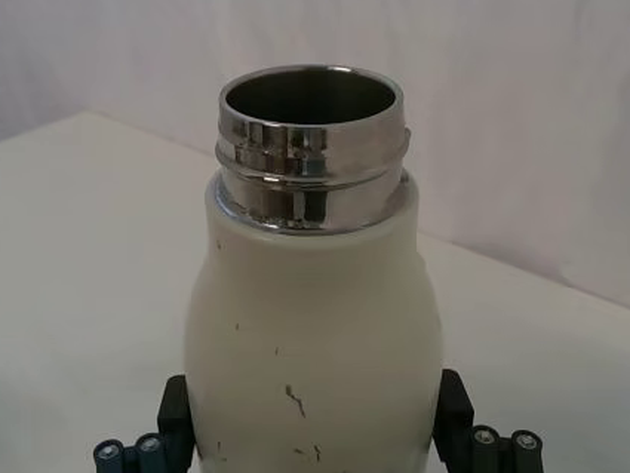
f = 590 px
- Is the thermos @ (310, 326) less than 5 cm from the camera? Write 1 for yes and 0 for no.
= 0
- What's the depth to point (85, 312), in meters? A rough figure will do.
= 0.42
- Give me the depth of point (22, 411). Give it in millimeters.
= 341
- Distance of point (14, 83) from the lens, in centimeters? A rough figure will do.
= 78
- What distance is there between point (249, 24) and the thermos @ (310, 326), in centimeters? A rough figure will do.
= 42
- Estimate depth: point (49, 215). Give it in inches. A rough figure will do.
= 21
